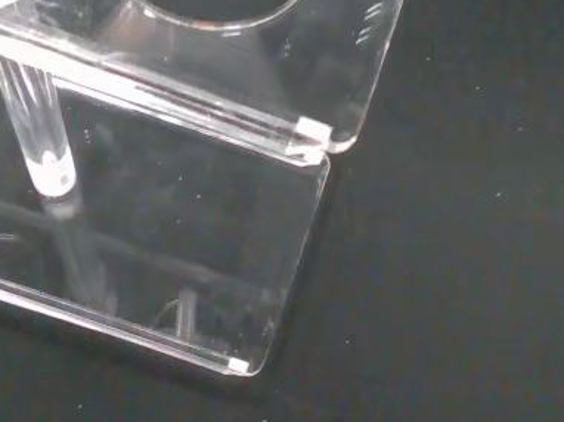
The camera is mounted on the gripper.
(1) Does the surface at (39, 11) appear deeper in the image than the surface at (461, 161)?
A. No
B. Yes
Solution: A. No
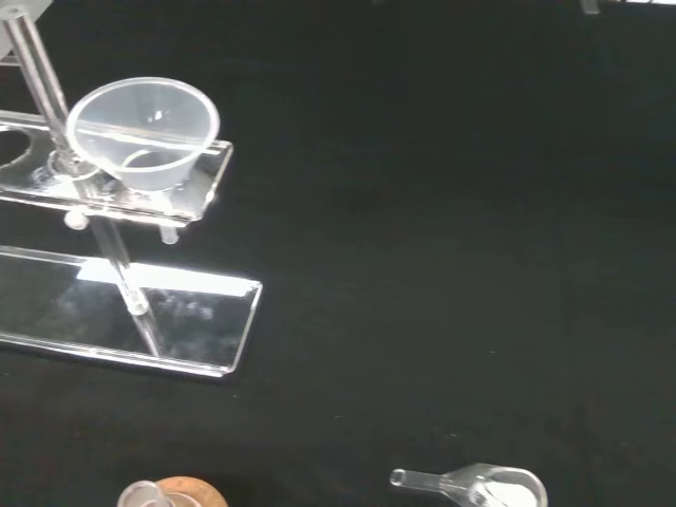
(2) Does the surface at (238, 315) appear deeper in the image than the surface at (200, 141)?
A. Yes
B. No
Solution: A. Yes
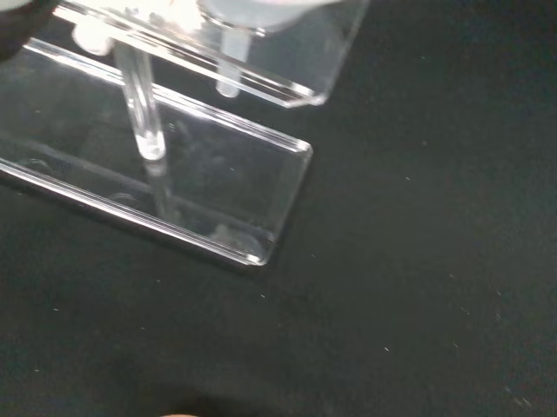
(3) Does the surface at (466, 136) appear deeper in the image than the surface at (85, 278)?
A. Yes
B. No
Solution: A. Yes
